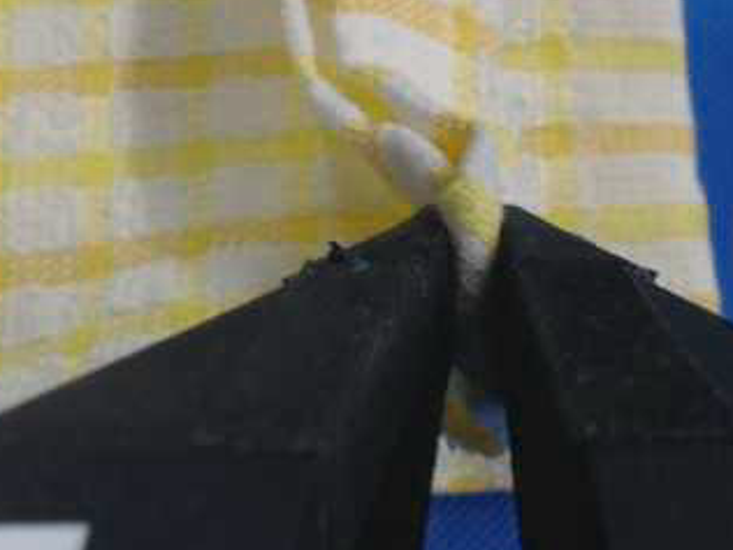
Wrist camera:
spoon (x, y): Not in this picture.
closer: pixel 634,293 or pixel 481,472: Pixel 634,293.
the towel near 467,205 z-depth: 5.5 inches.
